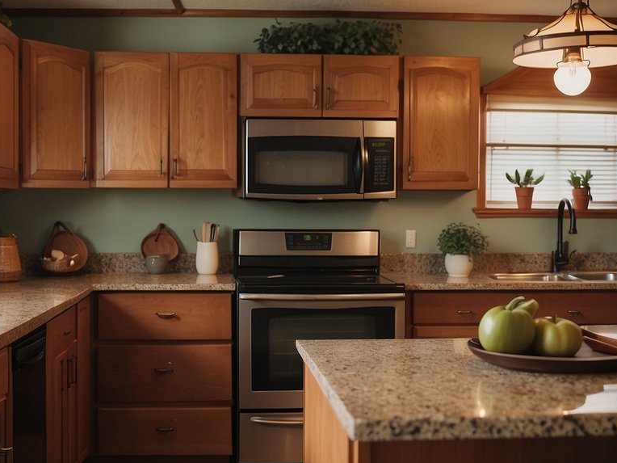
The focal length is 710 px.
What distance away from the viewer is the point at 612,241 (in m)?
4.22

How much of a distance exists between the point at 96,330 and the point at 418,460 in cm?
213

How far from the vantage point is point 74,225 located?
12.5 feet

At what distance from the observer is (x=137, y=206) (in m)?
3.87

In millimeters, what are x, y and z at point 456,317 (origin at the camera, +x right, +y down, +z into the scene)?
(713, 419, 3469)

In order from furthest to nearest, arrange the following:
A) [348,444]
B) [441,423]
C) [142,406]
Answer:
[142,406] > [348,444] > [441,423]

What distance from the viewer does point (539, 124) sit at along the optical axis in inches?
164

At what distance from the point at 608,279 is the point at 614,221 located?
0.51m

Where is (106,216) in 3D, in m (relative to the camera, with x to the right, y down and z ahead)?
(-1.11, -0.08, 3.84)

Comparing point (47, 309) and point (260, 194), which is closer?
point (47, 309)

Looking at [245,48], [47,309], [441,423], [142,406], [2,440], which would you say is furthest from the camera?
[245,48]

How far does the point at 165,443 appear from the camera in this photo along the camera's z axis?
3236 millimetres

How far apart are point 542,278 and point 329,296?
138 cm

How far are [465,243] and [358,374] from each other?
8.05 feet

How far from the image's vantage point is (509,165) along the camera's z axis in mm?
4169

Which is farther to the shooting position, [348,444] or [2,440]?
[2,440]

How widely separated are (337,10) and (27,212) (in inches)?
78.1

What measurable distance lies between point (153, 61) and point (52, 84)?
19.6 inches

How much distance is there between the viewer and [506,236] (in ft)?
13.6

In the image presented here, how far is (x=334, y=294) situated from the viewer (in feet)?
10.7

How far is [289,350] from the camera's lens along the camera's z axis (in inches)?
129

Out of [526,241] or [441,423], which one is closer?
[441,423]

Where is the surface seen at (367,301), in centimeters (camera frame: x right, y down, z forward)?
(27, 33, 330)
